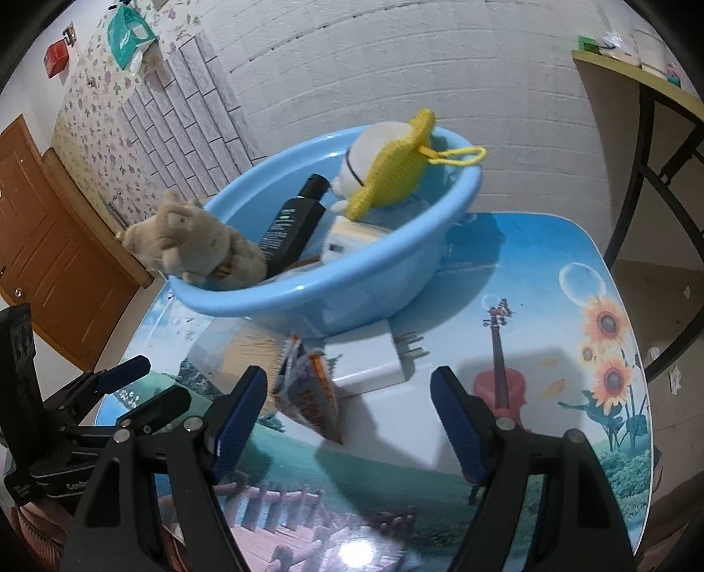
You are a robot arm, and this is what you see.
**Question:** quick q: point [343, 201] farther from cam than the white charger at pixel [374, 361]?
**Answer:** yep

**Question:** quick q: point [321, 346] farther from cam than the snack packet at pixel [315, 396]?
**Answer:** yep

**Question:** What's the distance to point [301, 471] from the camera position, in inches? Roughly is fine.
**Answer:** It's 6in away.

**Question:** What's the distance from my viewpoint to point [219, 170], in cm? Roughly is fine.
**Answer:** Looks like 83cm.

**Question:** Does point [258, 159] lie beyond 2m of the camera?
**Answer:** nope

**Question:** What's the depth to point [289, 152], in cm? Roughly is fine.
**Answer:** 28cm, roughly.

